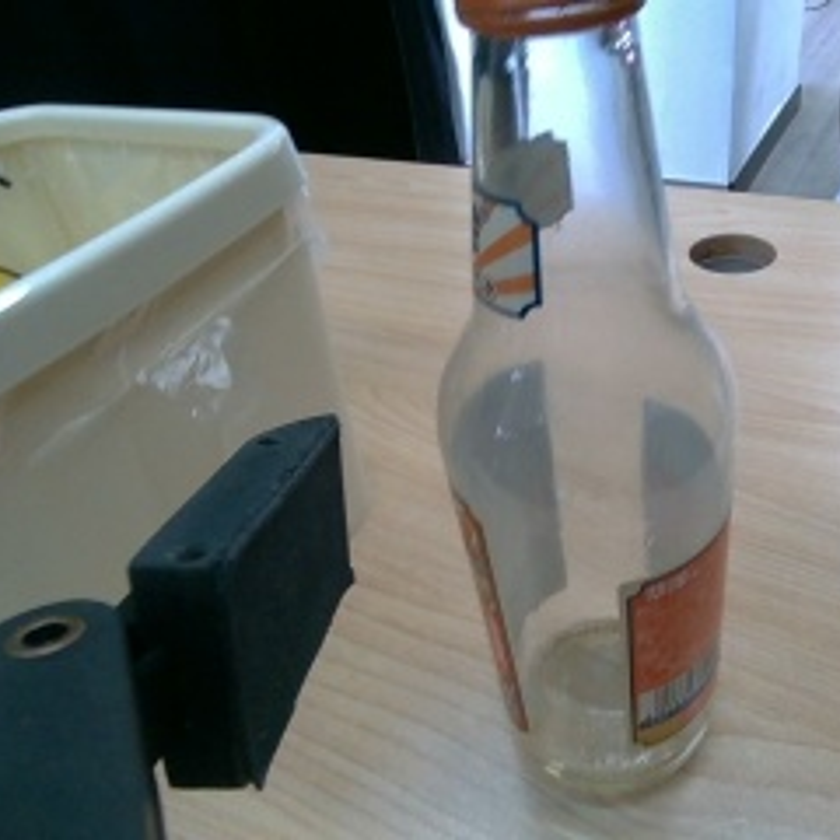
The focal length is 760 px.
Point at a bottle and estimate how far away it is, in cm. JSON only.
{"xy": [582, 393], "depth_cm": 13.2}
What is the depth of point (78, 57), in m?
1.351
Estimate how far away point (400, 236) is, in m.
0.511
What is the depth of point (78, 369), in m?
0.178
